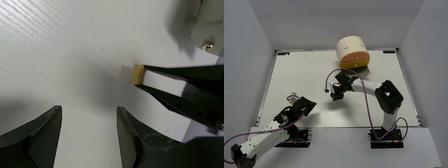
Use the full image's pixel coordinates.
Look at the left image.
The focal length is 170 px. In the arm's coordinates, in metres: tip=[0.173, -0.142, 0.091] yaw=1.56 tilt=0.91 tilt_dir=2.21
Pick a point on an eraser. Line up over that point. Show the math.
Eraser: pixel (138, 74)
Going straight down, the gripper lands at: (41, 86)
Error right in the image ≈ 0.146 m
Error up in the image ≈ -0.010 m, ignoring height (the point only appears above the landing spot because of the viewpoint)
Image right, in the arm's axes = (cos(yaw), sin(yaw)) = (cos(1.56), sin(1.56)) = (0.011, 1.000)
Image up, in the arm's axes = (-sin(yaw), cos(yaw)) = (-1.000, 0.011)
Move = error right * image right + error up * image up = 0.146 * (0.011, 1.000) + (-0.010) * (-1.000, 0.011) = (0.012, 0.146) m
Target = tip + move = (0.173, -0.142) + (0.012, 0.146) = (0.185, 0.004) m
Distance to move = sqrt(0.012^2 + 0.146^2) = 0.146 m
Lined up before the move (within 0.02 m)? 0.146 >= 0.02, so no
